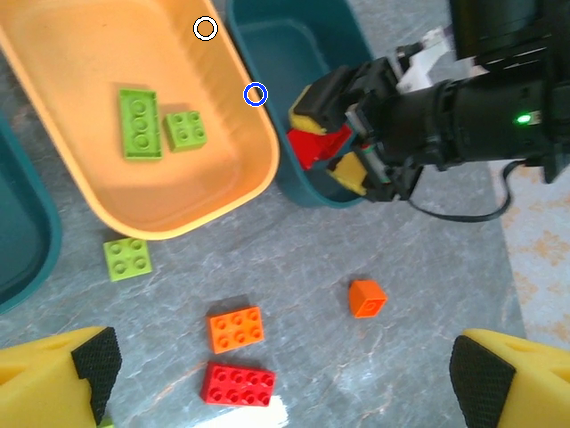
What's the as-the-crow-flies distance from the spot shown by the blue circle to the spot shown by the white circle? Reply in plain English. The estimated distance from the spot shown by the white circle to the spot shown by the blue circle is 79 mm.
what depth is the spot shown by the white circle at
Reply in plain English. The depth of the spot shown by the white circle is 320 mm.
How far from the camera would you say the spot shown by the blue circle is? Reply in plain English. The estimated depth of the spot shown by the blue circle from the camera is 313 mm.
